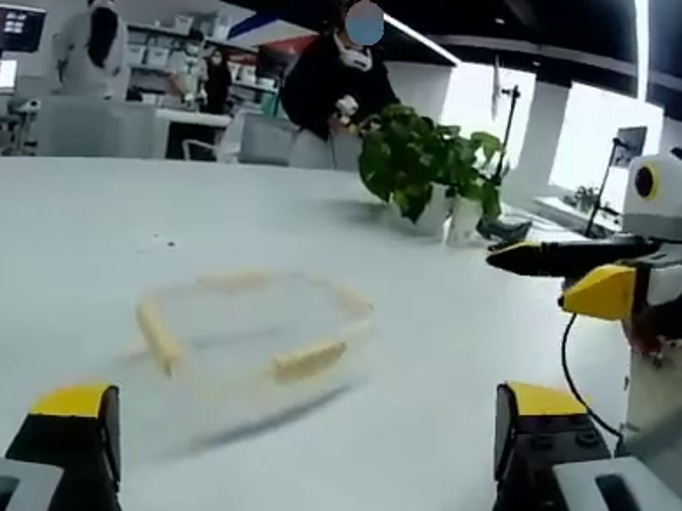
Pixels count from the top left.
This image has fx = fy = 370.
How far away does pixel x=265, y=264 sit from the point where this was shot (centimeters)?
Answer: About 52.0 centimeters.
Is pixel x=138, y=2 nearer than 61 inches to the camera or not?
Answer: No.
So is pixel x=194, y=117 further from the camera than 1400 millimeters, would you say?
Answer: Yes.
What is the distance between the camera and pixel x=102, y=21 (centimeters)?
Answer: About 160.3 centimeters.
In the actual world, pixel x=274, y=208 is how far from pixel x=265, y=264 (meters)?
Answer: About 0.292 meters.
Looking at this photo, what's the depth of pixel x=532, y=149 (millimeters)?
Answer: About 5091 millimeters.
